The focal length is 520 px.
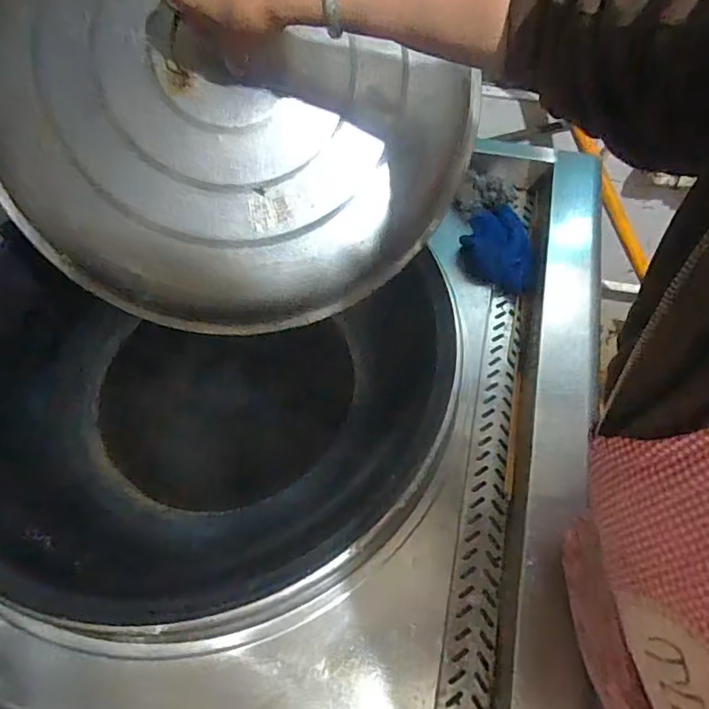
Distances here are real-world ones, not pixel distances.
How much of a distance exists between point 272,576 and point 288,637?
0.086m

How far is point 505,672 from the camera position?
54.5 cm

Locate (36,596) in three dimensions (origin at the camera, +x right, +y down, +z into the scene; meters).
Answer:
(-0.304, 0.232, 0.514)

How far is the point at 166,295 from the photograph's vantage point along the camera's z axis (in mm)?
600

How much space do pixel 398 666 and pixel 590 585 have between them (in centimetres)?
24.6

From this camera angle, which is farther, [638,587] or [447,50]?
[447,50]

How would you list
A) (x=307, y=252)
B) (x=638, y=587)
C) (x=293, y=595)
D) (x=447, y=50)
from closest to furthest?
(x=638, y=587)
(x=447, y=50)
(x=293, y=595)
(x=307, y=252)

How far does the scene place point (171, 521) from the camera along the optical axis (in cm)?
68.3

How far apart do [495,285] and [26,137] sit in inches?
24.02

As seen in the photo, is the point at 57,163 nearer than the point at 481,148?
Yes

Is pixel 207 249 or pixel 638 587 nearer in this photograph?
pixel 638 587

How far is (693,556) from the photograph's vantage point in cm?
23.5

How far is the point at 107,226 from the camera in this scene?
56.7 cm

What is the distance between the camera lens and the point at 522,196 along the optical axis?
2.766ft

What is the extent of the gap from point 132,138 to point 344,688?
605 mm

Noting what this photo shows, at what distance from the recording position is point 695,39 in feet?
0.832

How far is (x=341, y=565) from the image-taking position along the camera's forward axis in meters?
0.547

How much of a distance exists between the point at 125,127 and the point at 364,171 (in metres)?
0.252

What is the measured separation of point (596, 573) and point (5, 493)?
645 millimetres

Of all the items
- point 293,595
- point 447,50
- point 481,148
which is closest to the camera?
point 447,50

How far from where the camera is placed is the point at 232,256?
22.90 inches

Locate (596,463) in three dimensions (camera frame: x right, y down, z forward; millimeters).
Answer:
(138, 62, 292)

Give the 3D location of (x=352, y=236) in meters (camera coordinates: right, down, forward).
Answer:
(-0.002, -0.137, 0.602)
